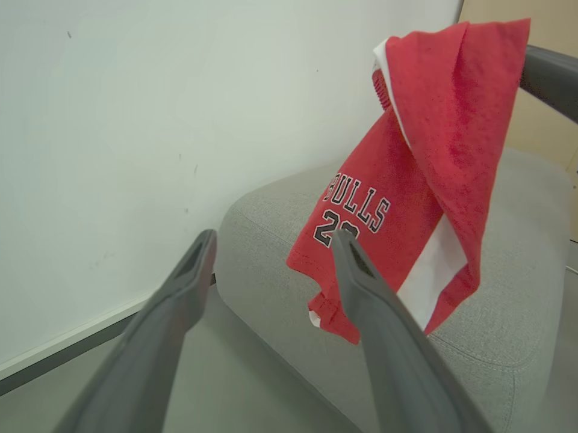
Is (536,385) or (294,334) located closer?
(536,385)

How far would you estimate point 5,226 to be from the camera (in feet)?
1.352

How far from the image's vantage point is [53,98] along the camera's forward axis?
0.399m

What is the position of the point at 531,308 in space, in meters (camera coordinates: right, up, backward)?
(0.319, -0.122, -0.388)

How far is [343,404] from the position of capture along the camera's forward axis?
416 mm

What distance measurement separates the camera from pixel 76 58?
15.82 inches

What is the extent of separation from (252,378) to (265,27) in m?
0.730

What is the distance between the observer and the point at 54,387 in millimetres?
499

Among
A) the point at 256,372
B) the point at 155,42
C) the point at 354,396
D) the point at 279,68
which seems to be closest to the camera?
the point at 354,396

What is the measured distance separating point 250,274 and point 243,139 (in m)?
0.352

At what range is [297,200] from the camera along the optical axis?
0.566 m

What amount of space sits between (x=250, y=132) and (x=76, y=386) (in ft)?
2.111

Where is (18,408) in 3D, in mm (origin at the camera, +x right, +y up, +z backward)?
(-483, -344, -455)

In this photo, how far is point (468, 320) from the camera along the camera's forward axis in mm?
365

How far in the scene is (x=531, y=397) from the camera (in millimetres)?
329

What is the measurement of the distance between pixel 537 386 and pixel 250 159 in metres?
0.662

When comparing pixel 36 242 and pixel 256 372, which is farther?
pixel 256 372

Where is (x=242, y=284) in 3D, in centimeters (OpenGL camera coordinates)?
(-8.2, -12.0, -51.2)

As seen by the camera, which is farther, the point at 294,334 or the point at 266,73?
the point at 266,73

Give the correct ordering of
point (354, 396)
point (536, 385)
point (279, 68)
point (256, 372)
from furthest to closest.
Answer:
point (279, 68) → point (256, 372) → point (354, 396) → point (536, 385)

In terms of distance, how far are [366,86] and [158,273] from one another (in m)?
0.867

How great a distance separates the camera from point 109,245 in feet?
1.832

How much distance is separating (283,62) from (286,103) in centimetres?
9.6
